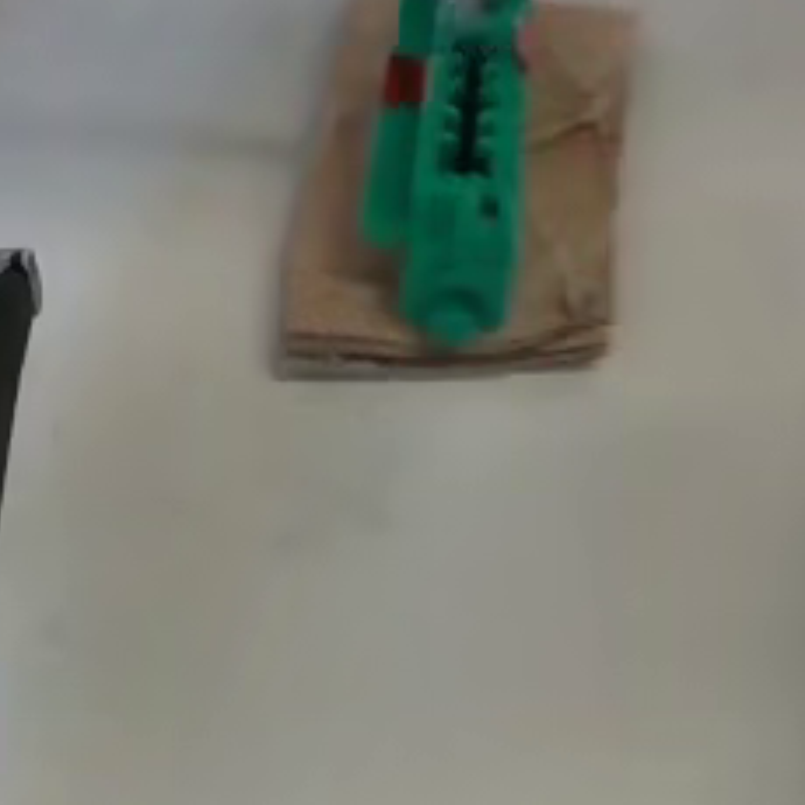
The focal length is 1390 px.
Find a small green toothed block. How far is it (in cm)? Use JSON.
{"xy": [442, 204], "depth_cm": 11.3}
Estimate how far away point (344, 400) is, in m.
0.107
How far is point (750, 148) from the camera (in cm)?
12.5
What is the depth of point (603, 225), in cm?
11.7
